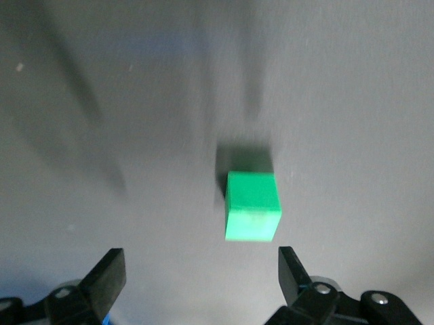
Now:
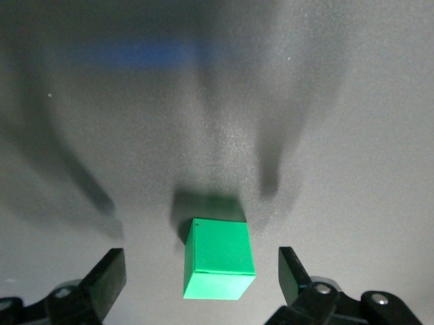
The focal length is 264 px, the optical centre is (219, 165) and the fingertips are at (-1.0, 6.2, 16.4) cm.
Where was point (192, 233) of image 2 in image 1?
[228, 185]
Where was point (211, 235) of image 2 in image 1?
[244, 187]
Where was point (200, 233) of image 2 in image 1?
[234, 185]
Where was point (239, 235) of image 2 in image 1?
[266, 183]
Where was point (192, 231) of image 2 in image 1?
[228, 180]
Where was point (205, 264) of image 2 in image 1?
[239, 208]
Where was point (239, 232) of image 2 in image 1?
[267, 183]
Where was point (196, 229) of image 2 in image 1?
[231, 181]
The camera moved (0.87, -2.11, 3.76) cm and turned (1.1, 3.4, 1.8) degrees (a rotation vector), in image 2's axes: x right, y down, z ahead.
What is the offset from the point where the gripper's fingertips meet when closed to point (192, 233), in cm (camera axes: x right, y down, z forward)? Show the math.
Match in image 1: (228, 185)
Lens distortion: small
Corrected for the turn = (228, 185) rotated by (-1.1, -3.4, -1.8) degrees = (213, 190)
Parallax in y = 190 - 233 = -43 px
Pixels from centre = 190 - 165 = 25 px
Depth = (focal length × move down - pixels from centre × move ahead) / parallax = (264 × (-2.11) - 25 × 3.76) / (-43) = (-557.04 - 94) / (-43) = -651.04 / (-43) = 15.1 cm
Right of the camera = (x - centre x) × depth / focal length = (192 - 219) × 15.1 / 264 = -1.5 cm
Down from the camera = (y - centre y) × depth / focal length = (233 - 165) × 15.1 / 264 = 3.9 cm
From the fingertips = (right, down, depth) - fingertips = (-1.5, 3.9, 15.1) - (-1.0, 6.2, 16.4) = (-0.5, -2.3, -1.3) cm
Between the fingers? no
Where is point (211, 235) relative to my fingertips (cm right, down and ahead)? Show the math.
Match in image 1: (244, 187)
Lens distortion: small
Corrected for the turn = (244, 187) rotated by (-1.1, -3.4, -1.8) degrees = (229, 191)
Parallax in y = 191 - 235 = -44 px
Pixels from centre = 191 - 165 = 26 px
Depth = (focal length × move down - pixels from centre × move ahead) / parallax = (264 × (-2.11) - 26 × 3.76) / (-44) = (-557.04 - 97.76) / (-44) = -654.8 / (-44) = 14.9 cm
Right of the camera = (x - centre x) × depth / focal length = (211 - 219) × 14.9 / 264 = -0.5 cm
Down from the camera = (y - centre y) × depth / focal length = (235 - 165) × 14.9 / 264 = 4.0 cm
From the fingertips = (right, down, depth) - fingertips = (-0.5, 4.0, 14.9) - (-1.0, 6.2, 16.4) = (0.5, -2.2, -1.5) cm
Between the fingers? no
